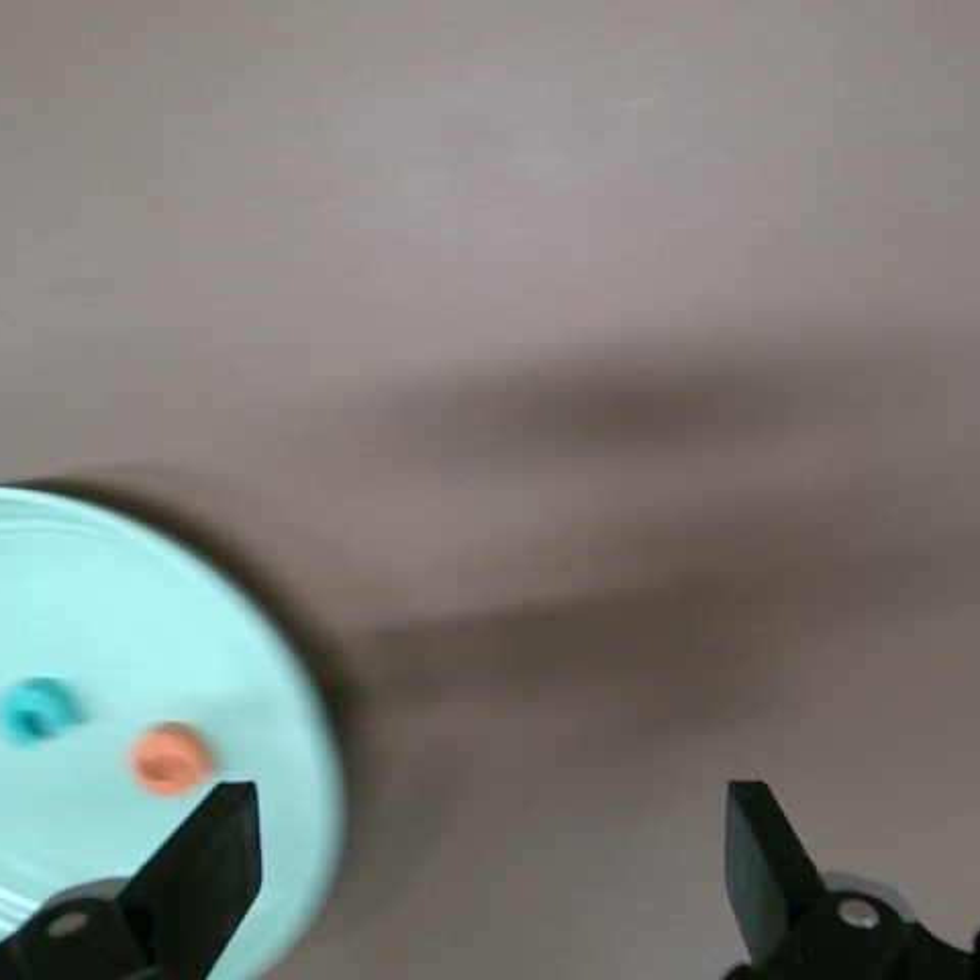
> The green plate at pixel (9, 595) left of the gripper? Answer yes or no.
Yes.
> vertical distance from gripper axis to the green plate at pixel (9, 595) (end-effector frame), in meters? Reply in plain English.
Move 0.022 m up.
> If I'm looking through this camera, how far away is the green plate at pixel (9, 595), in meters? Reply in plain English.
Somewhere near 0.259 m.
